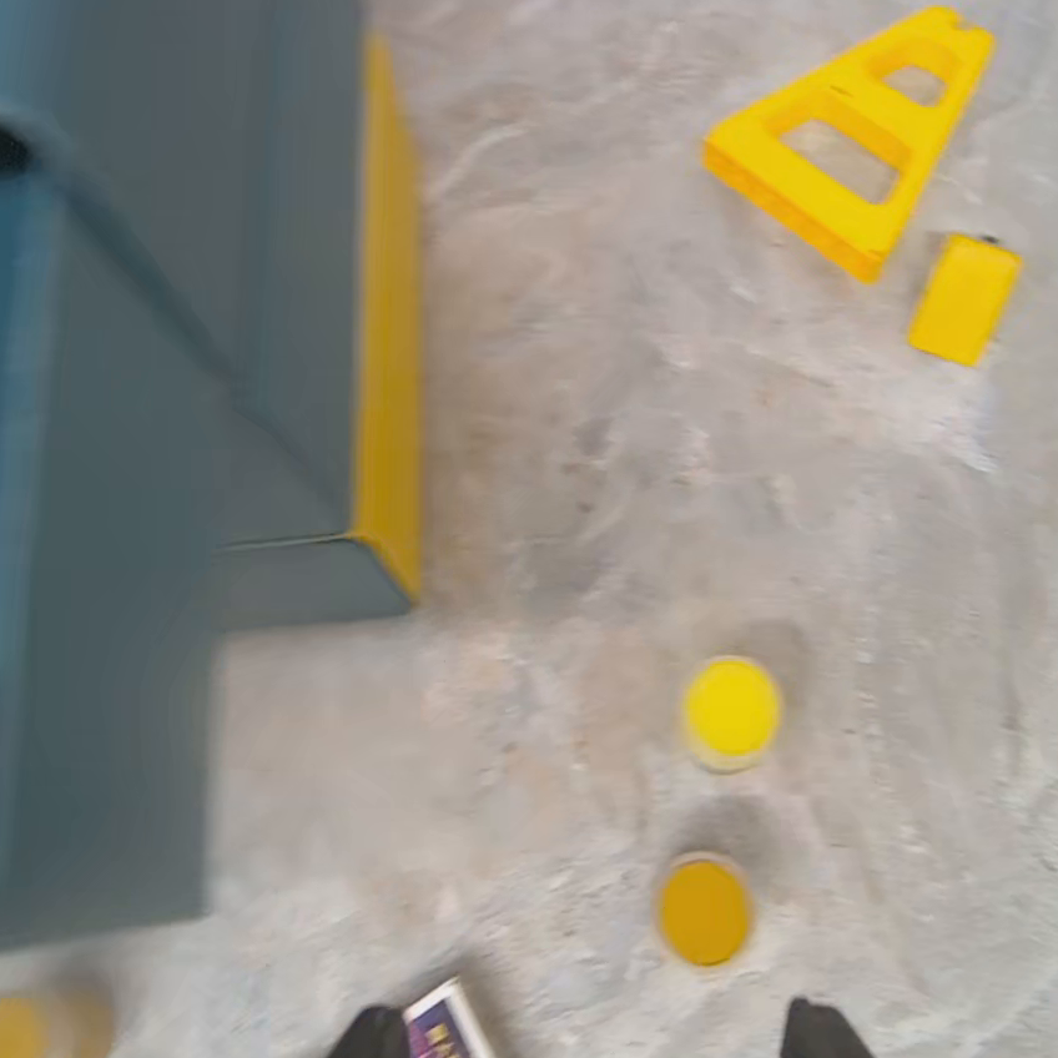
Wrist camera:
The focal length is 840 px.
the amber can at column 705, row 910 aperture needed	3.2 centimeters
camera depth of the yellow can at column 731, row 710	29.0 centimeters
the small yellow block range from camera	34.1 centimeters
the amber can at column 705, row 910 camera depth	26.9 centimeters
